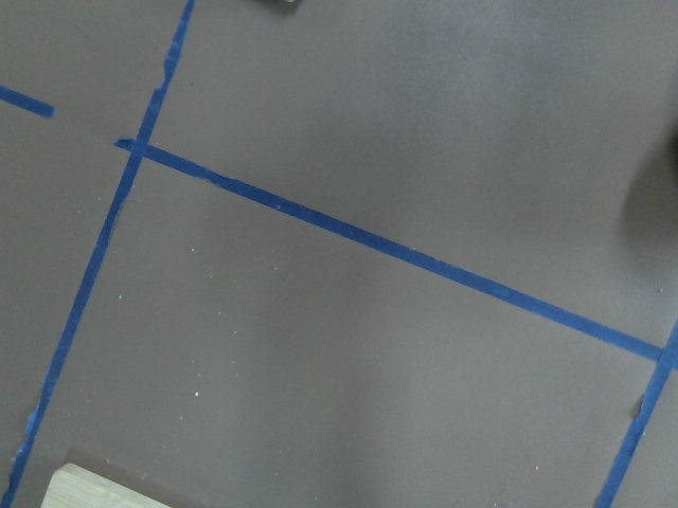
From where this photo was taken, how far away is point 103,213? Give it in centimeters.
36.1cm
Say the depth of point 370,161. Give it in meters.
0.343m
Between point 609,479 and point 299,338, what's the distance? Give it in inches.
9.2in
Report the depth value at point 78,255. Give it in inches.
14.3in
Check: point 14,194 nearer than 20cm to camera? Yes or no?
no
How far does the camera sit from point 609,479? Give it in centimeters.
33.4cm
